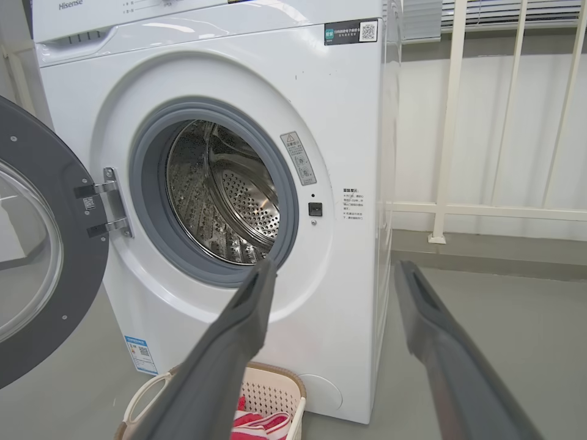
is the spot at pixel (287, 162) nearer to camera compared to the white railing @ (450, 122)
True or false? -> True.
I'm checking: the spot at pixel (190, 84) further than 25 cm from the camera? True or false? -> True.
